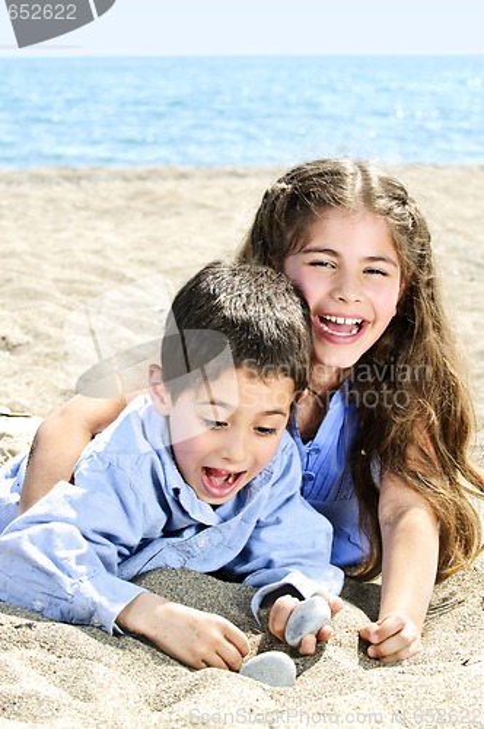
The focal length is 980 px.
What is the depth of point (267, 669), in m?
2.152
